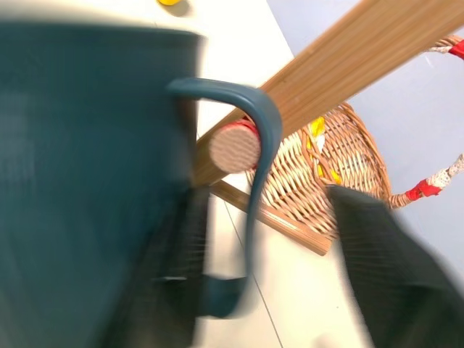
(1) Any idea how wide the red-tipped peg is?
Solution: About 1.6 cm, judging by the image.
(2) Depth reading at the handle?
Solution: Approximately 7.9 cm.
